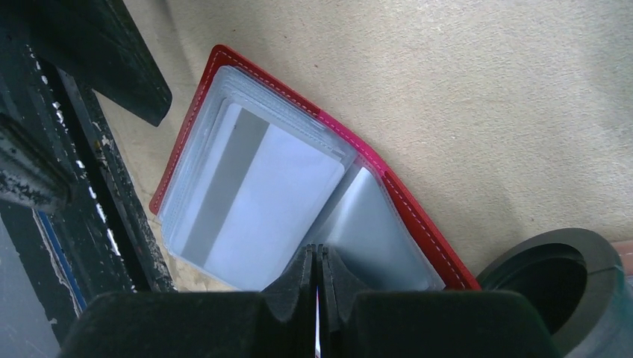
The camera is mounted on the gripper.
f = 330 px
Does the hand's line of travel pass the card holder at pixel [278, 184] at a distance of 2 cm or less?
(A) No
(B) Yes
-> A
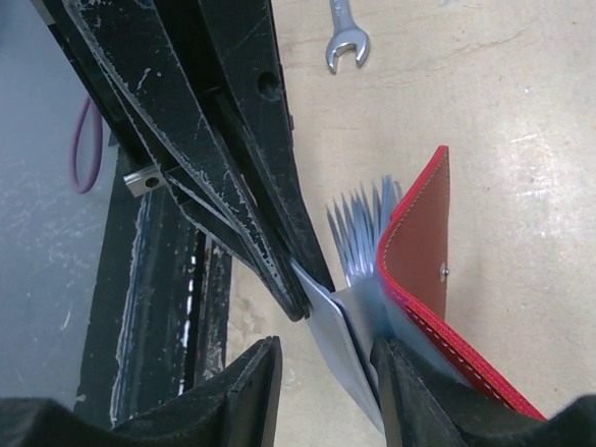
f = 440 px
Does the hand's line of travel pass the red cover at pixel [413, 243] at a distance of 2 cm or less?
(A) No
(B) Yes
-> A
